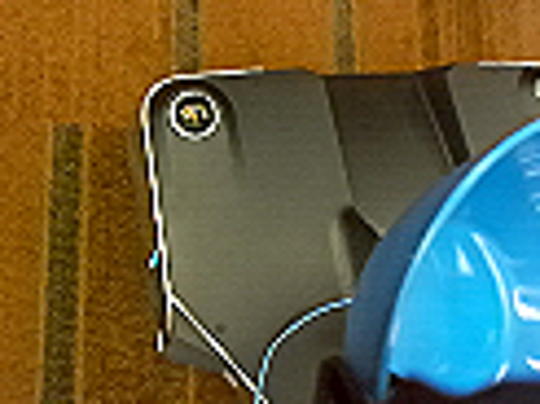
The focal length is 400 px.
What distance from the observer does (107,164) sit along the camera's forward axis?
703 mm

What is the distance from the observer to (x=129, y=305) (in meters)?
0.69

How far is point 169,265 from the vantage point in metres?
0.42

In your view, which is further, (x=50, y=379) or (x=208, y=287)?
(x=50, y=379)

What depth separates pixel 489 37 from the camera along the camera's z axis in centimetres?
98.1

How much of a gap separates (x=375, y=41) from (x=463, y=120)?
0.41 metres

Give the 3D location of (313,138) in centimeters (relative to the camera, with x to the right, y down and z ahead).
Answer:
(5.4, -7.9, 49.1)

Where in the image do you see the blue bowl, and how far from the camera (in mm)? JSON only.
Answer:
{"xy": [529, 270], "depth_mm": 174}

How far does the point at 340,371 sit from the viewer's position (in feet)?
0.39

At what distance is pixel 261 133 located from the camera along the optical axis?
1.567 ft

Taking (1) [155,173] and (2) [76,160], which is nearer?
(1) [155,173]

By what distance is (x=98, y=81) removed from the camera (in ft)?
2.34

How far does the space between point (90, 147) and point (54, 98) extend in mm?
100

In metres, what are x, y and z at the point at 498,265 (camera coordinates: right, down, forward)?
(0.102, 0.029, 0.175)

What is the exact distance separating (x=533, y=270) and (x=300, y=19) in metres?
0.79

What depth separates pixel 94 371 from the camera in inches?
26.35

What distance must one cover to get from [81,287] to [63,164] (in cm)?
21.0

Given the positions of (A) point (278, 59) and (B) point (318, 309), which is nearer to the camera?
(B) point (318, 309)
